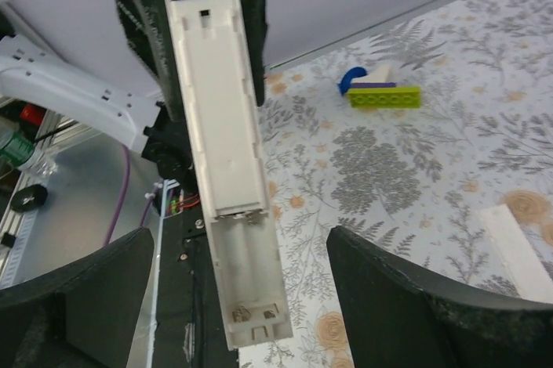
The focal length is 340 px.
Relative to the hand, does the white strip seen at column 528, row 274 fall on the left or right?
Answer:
To bring the tool in line with the white strip seen at column 528, row 274, nudge it right.
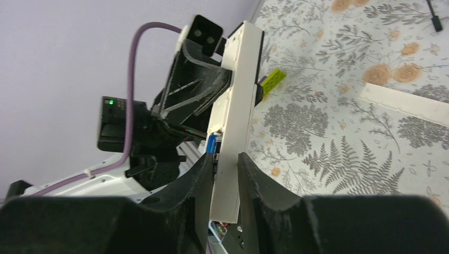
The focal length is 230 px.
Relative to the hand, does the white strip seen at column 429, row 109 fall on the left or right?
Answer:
To bring the tool in line with the white strip seen at column 429, row 109, nudge it right.
